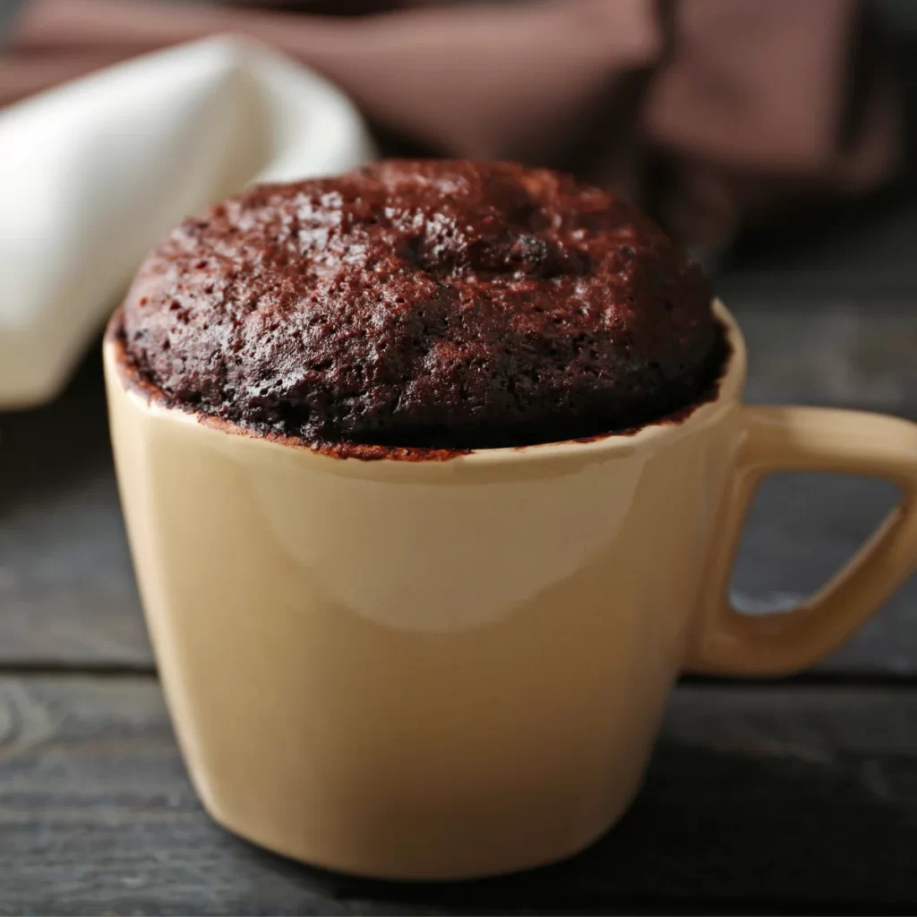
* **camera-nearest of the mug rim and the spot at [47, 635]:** the mug rim
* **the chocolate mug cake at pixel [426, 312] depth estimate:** 256 millimetres
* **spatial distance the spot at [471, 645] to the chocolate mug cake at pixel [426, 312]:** 46 millimetres
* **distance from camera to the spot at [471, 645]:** 261 millimetres
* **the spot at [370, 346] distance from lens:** 253 millimetres
